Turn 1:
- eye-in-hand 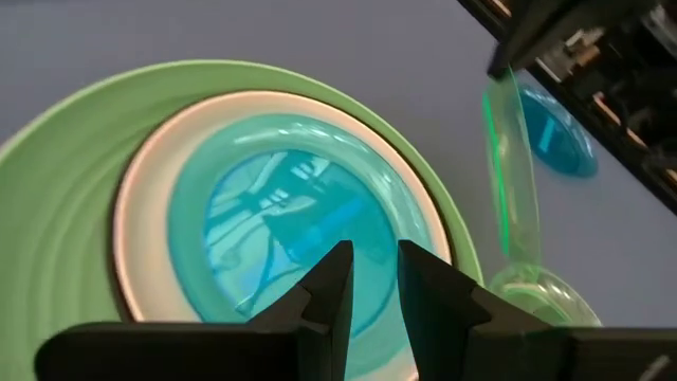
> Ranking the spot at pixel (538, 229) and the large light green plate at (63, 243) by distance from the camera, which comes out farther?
spot at pixel (538, 229)
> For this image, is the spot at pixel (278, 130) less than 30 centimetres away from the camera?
yep
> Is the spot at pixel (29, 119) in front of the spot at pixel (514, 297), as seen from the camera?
yep
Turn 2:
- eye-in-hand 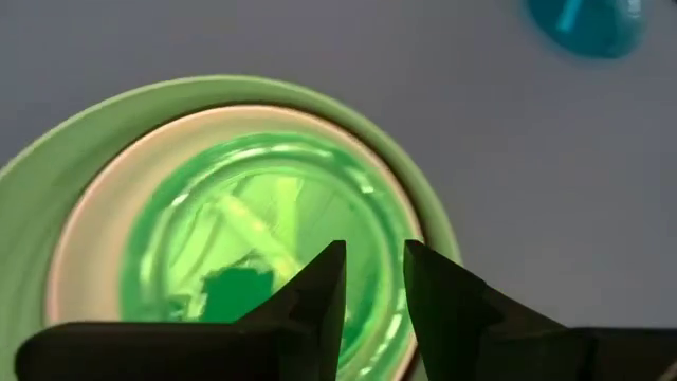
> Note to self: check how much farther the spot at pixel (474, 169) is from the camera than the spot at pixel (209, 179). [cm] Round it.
8
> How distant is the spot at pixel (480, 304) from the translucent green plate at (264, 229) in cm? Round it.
15
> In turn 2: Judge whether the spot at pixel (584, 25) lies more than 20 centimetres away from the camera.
yep
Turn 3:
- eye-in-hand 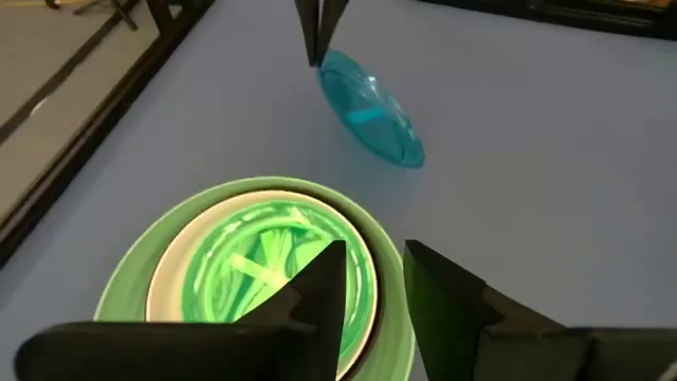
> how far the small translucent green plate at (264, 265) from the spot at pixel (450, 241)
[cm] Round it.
19
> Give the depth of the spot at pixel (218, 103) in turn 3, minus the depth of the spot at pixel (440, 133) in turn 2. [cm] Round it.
16
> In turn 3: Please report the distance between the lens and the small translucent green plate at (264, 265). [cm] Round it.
31
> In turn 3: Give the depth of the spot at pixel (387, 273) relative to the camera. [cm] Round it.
29
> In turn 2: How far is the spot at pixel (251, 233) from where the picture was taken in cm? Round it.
20
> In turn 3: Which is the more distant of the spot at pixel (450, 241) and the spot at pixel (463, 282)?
spot at pixel (450, 241)
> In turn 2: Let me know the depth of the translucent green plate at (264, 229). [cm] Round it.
20
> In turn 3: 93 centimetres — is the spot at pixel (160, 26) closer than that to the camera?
yep
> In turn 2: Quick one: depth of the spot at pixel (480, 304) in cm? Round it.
7
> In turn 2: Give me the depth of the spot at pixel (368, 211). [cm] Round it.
21
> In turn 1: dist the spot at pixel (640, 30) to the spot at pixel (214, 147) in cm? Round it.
61
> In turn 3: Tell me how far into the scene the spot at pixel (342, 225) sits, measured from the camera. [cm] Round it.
32
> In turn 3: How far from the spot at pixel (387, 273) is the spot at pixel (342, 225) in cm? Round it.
6
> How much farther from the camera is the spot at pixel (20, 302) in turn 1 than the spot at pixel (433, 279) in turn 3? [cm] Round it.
6
